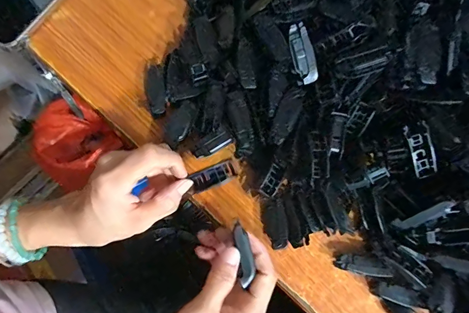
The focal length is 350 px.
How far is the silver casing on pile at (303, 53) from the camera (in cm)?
29.5
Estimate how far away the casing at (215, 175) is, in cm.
28.6
